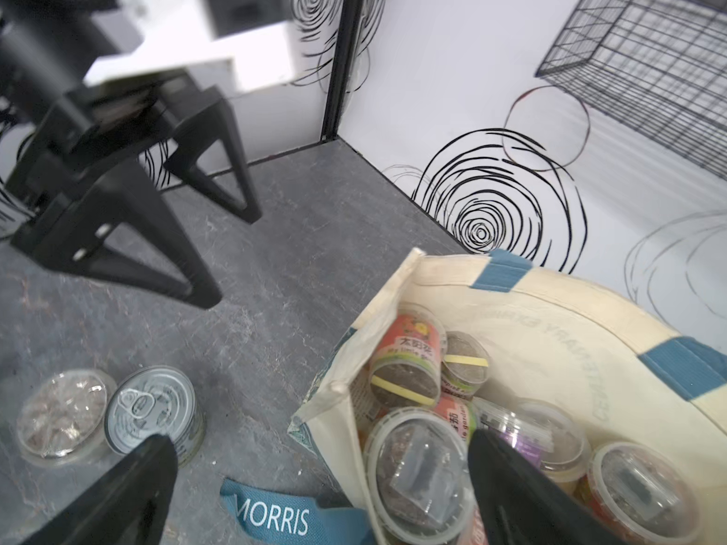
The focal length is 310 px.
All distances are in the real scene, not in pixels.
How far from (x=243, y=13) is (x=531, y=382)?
1.298ft

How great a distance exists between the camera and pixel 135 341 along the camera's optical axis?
36.0 centimetres

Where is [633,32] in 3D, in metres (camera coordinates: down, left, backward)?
(-0.248, -0.295, -0.387)

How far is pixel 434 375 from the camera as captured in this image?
0.820 ft

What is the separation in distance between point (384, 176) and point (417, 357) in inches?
21.96

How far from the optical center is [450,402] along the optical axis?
0.298m

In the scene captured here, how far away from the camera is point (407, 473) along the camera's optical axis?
0.202 m

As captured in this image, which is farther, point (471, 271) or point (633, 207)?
point (633, 207)

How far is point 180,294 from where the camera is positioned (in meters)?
0.153

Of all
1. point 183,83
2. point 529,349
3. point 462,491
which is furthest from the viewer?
point 529,349

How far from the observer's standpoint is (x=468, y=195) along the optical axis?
64.5cm

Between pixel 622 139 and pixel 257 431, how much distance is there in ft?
1.936

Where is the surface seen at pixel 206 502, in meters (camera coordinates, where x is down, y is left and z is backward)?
(0.216, 0.159, -0.299)

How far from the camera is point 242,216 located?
233 mm

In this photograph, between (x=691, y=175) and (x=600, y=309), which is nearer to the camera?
(x=600, y=309)

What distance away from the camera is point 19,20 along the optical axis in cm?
10.7

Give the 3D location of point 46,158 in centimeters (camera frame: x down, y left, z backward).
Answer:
(-4.4, 13.1, -11.2)

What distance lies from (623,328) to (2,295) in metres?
0.680

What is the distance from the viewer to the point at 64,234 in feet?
0.372

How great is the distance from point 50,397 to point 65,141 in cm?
27.1

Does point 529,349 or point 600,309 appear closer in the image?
point 600,309

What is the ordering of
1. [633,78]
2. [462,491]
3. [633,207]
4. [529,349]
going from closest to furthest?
1. [462,491]
2. [529,349]
3. [633,78]
4. [633,207]

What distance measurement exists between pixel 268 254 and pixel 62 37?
15.29 inches
